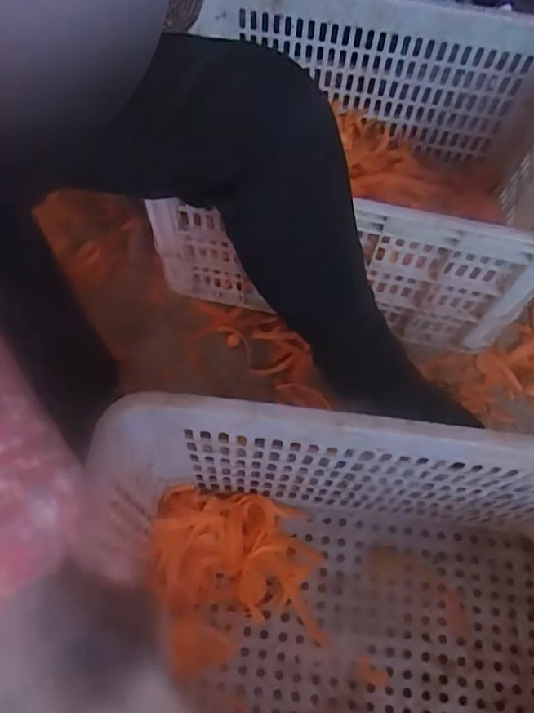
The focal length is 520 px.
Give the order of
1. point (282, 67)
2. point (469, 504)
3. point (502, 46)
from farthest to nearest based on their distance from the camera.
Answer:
point (502, 46) > point (469, 504) > point (282, 67)

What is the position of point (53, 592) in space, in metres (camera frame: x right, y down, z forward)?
(-0.091, 0.100, 0.215)

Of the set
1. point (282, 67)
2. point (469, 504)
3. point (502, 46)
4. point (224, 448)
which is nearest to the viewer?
point (282, 67)

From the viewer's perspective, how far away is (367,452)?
46.1cm

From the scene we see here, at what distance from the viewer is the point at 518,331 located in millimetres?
778

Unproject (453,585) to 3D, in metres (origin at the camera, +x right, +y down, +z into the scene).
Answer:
(0.224, 0.277, 0.620)

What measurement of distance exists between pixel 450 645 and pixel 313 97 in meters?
0.587

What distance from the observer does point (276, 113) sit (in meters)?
0.401

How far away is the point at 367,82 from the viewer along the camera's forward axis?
717 millimetres

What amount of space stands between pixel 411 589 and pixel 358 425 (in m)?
0.312

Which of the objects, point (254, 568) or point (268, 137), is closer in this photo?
point (268, 137)

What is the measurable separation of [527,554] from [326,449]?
360mm

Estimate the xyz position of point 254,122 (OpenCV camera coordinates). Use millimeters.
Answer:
(-10, -174, 402)

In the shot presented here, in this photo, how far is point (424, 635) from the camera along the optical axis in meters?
0.591

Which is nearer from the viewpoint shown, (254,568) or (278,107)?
(278,107)

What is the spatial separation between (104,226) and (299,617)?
620 millimetres

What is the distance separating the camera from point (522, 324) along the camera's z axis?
0.783 meters

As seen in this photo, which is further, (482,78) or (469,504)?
(482,78)

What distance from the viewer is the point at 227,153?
0.423 metres

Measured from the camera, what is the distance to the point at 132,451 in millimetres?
466

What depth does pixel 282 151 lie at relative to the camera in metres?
0.419

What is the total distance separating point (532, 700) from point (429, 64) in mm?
764

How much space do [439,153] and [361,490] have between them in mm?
527
